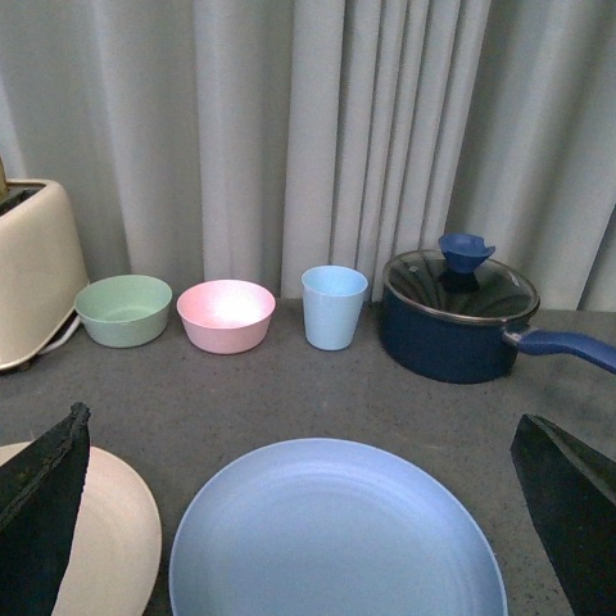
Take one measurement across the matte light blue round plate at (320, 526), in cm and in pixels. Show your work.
True size ≈ 21.3 cm
Edges: (180, 527), (478, 527)
Size in the image = 478 - 180 = 298 px
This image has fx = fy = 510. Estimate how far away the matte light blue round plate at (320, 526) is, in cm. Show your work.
Depth = focal length * true size / size in the image = 510 * 21.3 / 298 = 36.5 cm
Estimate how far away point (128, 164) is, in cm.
60.2
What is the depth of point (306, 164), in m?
0.597
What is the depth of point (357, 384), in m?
0.541
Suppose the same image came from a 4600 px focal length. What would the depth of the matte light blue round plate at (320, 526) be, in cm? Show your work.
Depth = focal length * true size / size in the image = 4600 * 21.3 / 298 = 328.8 cm
